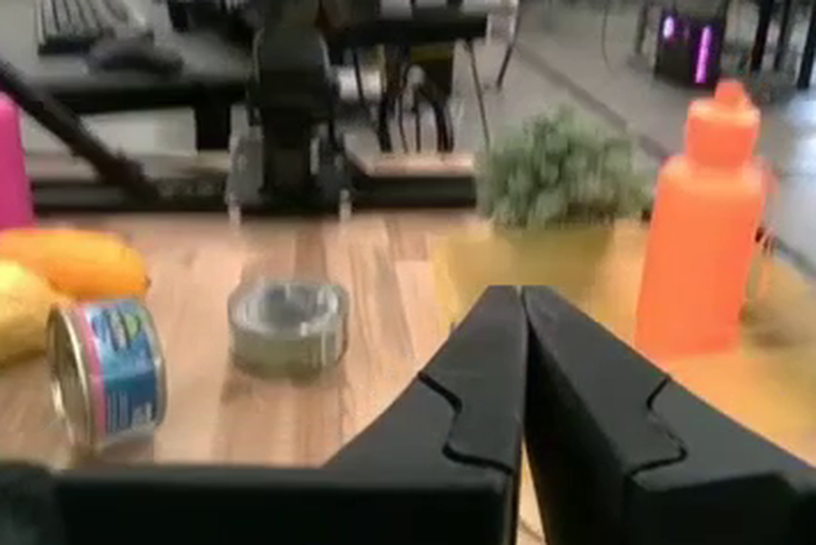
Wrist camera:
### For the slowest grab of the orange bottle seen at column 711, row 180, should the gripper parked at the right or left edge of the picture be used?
left

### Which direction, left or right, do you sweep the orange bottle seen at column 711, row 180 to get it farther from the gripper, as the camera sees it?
right

